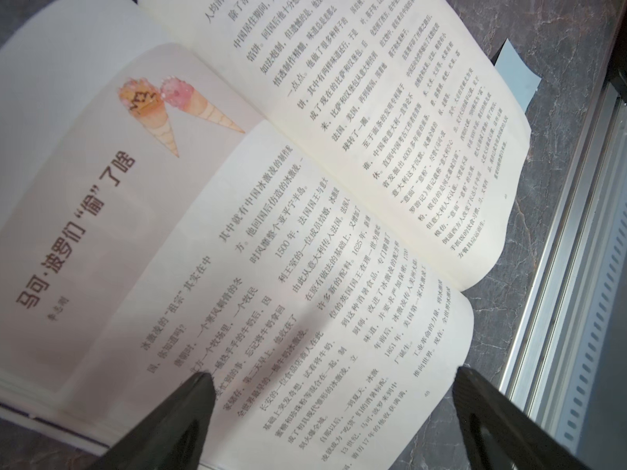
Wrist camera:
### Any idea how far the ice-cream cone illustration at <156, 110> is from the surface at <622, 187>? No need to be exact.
46 cm

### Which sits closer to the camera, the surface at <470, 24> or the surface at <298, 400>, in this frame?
the surface at <298, 400>

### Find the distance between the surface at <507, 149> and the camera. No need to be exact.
22 cm

